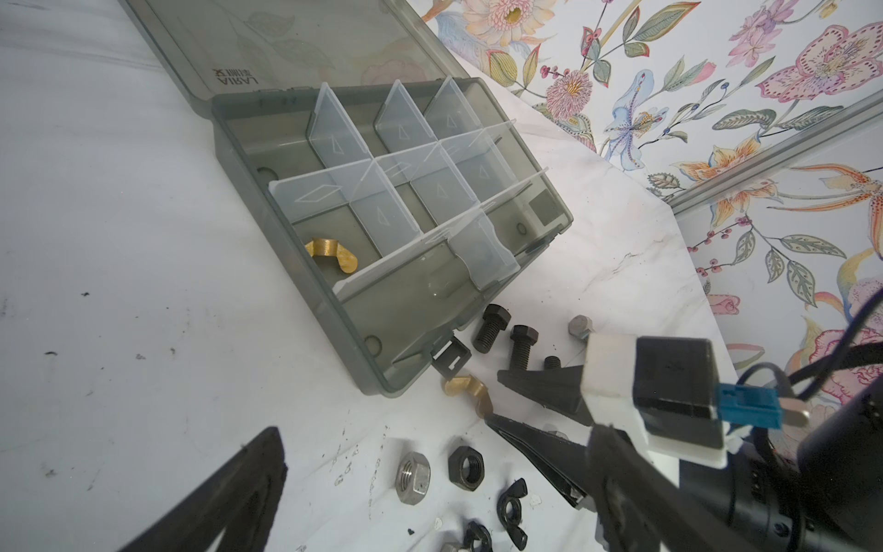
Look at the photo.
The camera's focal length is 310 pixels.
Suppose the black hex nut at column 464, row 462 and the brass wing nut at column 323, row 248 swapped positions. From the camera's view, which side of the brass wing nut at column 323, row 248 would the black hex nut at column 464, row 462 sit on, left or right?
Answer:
left
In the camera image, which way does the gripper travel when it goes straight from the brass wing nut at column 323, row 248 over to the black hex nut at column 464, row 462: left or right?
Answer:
right
